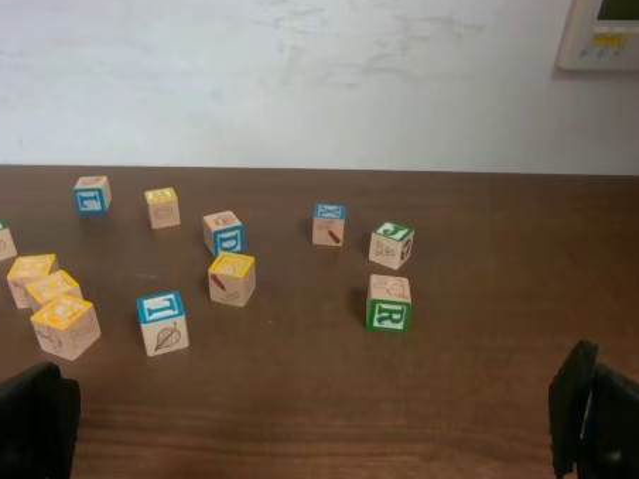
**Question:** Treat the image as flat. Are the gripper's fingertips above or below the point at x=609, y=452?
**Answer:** The gripper's fingertips appear above the point at x=609, y=452 in the image.

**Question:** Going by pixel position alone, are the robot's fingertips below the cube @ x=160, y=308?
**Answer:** Yes.

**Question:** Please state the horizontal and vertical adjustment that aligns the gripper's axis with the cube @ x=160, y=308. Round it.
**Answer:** It's 4in to the left and 5in down in the gripper's frame.

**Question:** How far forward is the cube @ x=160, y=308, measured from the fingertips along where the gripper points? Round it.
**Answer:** Looks like 8in.

